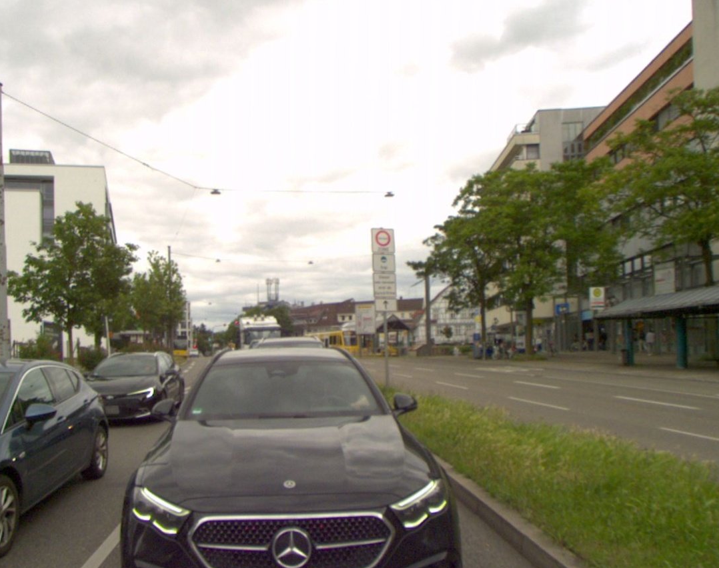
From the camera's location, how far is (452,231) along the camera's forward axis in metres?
45.5

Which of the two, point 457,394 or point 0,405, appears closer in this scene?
point 0,405

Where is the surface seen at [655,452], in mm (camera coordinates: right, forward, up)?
(4297, 9504, -2550)

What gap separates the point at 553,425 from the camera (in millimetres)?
12323

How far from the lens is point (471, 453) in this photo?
22.7 feet

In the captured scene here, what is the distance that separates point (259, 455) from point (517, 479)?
9.21 ft

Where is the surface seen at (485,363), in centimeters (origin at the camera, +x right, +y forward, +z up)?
(772, 4044, -527)

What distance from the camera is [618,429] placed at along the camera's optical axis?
1184 cm

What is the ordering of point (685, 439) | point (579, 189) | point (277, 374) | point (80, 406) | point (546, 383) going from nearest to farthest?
point (277, 374) → point (80, 406) → point (685, 439) → point (546, 383) → point (579, 189)

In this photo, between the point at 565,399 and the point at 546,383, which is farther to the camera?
the point at 546,383

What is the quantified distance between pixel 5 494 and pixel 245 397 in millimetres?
2085

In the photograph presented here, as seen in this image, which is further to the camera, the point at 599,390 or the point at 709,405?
the point at 599,390

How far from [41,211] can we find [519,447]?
251ft

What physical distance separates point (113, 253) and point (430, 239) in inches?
995

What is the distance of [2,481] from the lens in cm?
413

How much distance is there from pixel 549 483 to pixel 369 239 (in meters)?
9.59

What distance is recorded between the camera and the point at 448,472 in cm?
675

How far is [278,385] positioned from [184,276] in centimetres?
5270

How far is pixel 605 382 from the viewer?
81.7ft

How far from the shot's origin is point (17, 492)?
172 inches

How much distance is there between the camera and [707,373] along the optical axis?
2613 cm

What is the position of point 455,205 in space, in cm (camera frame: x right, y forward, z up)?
(597, 4294, 503)

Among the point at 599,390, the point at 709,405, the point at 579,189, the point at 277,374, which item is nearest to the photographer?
the point at 277,374
